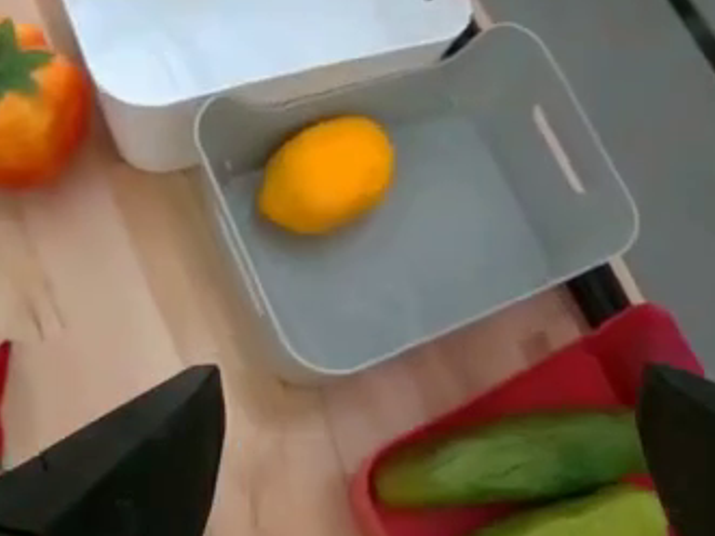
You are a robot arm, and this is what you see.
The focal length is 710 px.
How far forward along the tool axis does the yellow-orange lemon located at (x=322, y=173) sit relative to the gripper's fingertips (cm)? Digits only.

25.1

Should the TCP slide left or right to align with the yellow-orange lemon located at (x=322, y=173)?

left

